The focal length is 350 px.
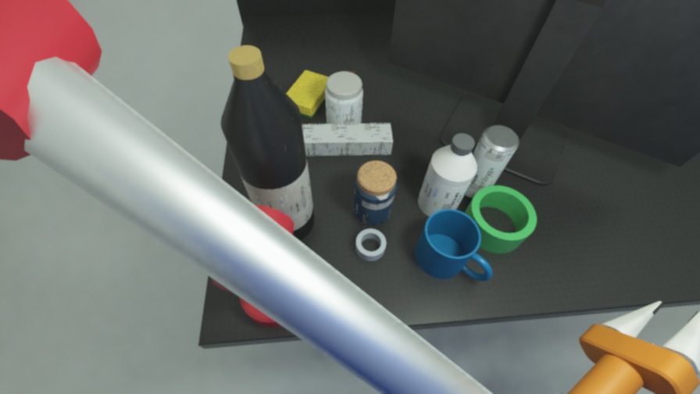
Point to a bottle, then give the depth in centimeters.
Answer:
(267, 141), 36.0 centimeters

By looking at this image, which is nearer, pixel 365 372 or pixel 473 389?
pixel 365 372

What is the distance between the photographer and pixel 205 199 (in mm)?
212

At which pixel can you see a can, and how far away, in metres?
(492, 156), 0.514 metres

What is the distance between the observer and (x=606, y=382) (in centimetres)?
36.9

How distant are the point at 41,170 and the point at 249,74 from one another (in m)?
1.76

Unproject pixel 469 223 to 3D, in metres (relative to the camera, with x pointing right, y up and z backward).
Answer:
(0.174, -0.039, -0.505)

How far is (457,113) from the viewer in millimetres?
713

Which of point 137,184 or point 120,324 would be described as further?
point 120,324

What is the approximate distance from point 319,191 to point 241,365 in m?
0.81

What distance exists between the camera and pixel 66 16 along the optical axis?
0.652 feet

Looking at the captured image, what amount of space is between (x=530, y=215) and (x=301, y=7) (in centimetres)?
75.9

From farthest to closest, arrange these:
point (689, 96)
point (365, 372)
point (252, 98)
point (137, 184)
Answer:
point (689, 96) > point (252, 98) > point (365, 372) > point (137, 184)

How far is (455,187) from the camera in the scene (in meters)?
0.51

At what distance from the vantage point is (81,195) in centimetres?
146.3

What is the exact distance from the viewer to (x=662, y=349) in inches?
14.27

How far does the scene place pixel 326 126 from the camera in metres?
0.65

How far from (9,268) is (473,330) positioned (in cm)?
170.5

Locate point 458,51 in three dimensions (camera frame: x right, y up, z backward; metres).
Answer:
(0.189, 0.253, -0.603)

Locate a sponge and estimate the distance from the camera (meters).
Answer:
[308,93], 0.708 meters
